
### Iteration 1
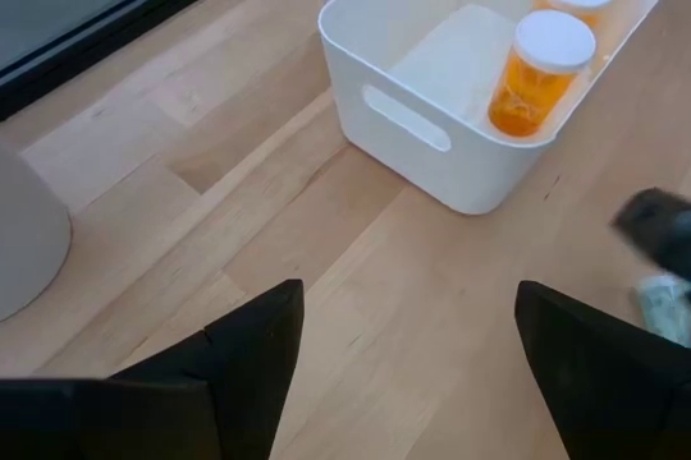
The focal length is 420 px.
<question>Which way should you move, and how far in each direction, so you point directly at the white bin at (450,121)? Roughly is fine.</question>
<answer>Right: 3 cm, then up: 4 cm.</answer>

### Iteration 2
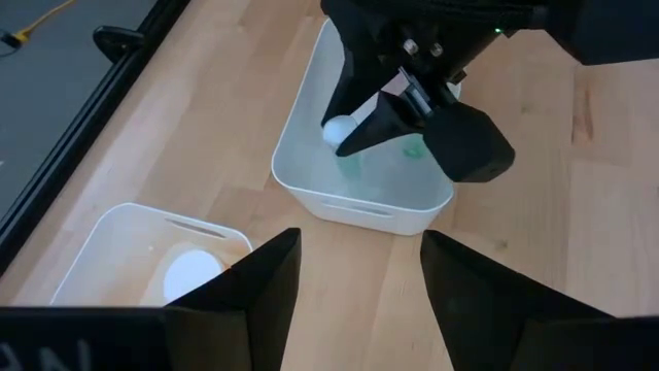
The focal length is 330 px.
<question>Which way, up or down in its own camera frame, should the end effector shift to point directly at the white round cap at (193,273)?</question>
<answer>Down.</answer>
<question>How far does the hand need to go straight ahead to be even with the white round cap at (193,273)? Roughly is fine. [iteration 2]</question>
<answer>11 cm.</answer>
